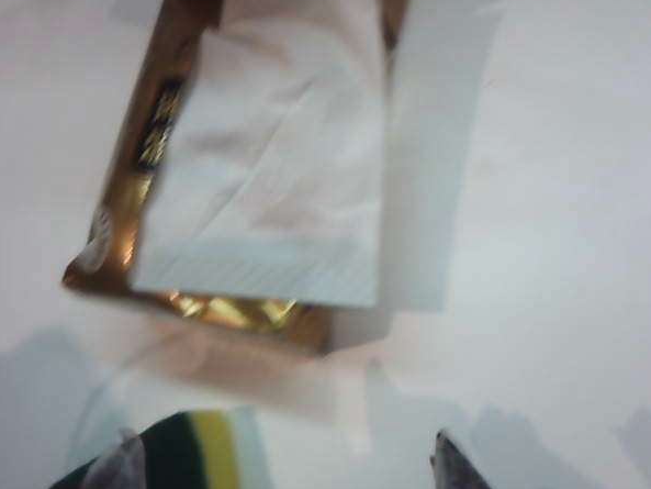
From this vantage point, how far off is point (200,35)? Report lengths in mm.
Answer:
around 196 millimeters
How far away from the viewer does the tissue pack near (267,157) sit? Report lengths in mm.
Answer:
around 173 millimeters
Need to know if point (226,40) is further from the camera than point (139,60).
Answer:
no
Measure the straight-line distance from the sponge near (188,466) to the tissue pack near (267,157). Report lengths in mm.
Answer:
around 115 millimeters
